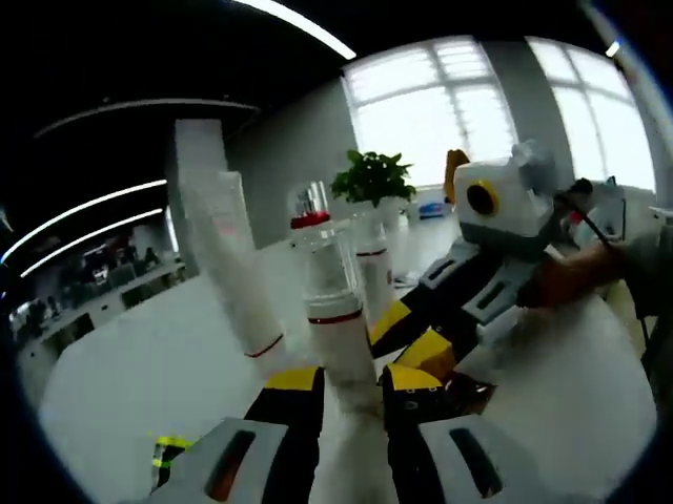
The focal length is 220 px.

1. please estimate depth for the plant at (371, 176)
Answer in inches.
34.9 inches.
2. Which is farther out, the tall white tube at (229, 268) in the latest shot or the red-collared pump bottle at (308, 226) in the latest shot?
The red-collared pump bottle.
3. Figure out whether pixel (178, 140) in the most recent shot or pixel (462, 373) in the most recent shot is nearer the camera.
Pixel (462, 373) in the most recent shot.
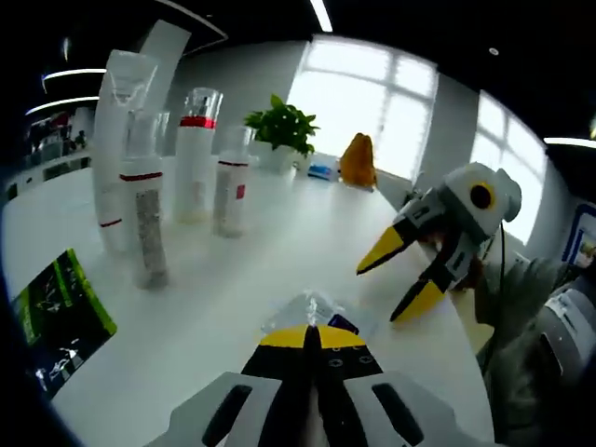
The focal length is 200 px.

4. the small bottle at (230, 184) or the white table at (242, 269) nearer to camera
The white table.
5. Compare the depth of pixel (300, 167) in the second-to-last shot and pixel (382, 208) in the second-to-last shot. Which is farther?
Pixel (300, 167) in the second-to-last shot.
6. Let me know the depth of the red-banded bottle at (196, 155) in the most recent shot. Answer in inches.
7.4 inches.
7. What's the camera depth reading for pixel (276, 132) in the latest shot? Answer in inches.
31.6 inches.
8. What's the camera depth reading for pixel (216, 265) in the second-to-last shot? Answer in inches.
5.7 inches.
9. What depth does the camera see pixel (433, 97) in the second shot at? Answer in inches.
61.0 inches.
